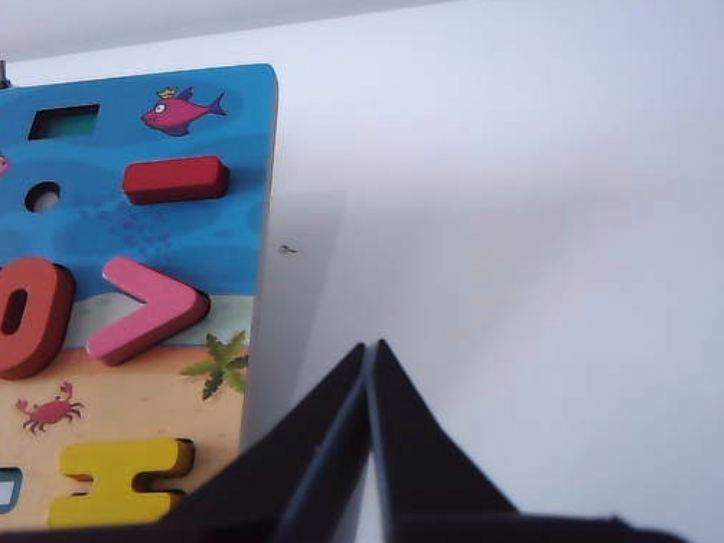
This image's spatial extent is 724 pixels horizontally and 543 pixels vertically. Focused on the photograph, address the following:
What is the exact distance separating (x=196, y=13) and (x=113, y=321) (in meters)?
0.416

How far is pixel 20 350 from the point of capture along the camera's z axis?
210 mm

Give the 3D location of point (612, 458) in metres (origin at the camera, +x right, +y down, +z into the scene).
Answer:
(0.085, 0.064, 0.220)

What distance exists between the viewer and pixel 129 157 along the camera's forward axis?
0.250m

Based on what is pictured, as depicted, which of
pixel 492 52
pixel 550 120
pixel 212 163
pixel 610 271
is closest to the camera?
pixel 212 163

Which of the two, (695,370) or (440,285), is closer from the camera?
(695,370)

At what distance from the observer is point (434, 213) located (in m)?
0.315

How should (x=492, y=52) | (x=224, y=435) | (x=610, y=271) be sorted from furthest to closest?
1. (x=492, y=52)
2. (x=610, y=271)
3. (x=224, y=435)

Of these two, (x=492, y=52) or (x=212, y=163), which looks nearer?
(x=212, y=163)

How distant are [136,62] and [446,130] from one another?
0.979 ft

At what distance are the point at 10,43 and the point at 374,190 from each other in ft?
1.421

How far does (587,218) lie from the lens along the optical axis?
0.965 ft

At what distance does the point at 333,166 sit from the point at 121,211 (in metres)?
0.142

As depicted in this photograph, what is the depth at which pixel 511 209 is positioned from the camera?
30.7 centimetres

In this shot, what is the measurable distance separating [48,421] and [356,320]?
0.389ft

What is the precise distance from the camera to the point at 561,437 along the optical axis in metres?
0.228

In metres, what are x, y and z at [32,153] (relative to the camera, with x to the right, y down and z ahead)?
(-0.125, -0.045, 0.259)

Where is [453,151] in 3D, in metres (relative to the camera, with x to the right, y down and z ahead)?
(0.049, -0.064, 0.347)

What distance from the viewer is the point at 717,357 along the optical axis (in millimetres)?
237

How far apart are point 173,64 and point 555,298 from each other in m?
0.379

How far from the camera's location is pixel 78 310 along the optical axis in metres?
0.223

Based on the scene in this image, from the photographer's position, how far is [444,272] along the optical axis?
0.941 feet
